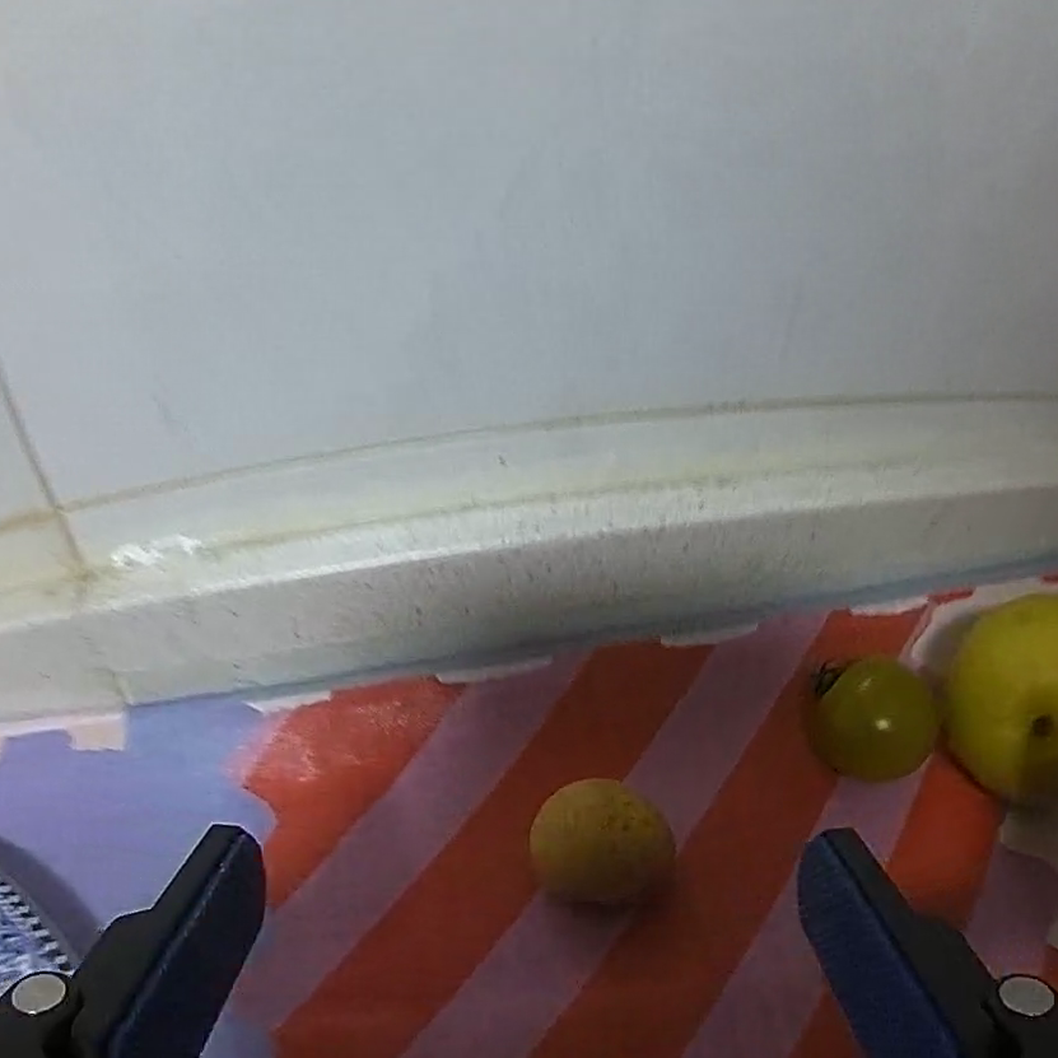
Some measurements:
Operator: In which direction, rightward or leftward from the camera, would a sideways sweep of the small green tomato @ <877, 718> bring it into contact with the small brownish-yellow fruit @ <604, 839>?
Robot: Leftward.
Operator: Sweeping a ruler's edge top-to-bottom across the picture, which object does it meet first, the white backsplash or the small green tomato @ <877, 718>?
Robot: The white backsplash.
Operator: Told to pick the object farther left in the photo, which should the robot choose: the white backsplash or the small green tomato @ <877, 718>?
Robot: The white backsplash.
